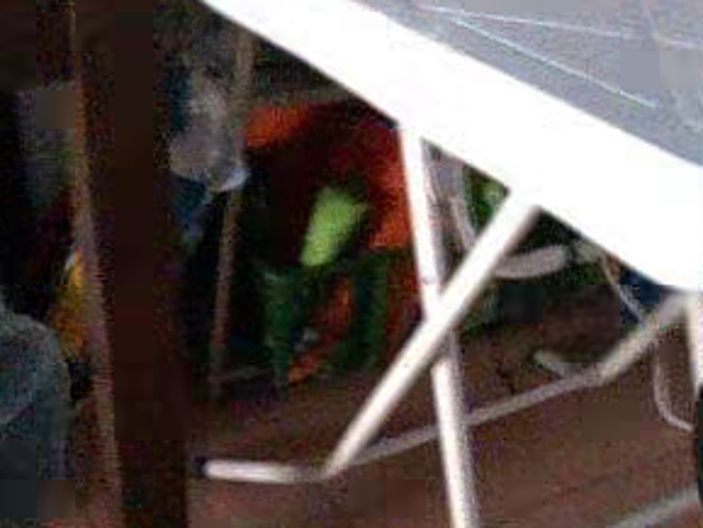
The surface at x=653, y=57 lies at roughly 435 millimetres from the camera.
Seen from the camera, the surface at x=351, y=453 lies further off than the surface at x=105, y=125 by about 333 millimetres.
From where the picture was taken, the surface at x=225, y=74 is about 981 millimetres away.
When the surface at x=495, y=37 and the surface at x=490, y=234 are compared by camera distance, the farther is the surface at x=490, y=234.
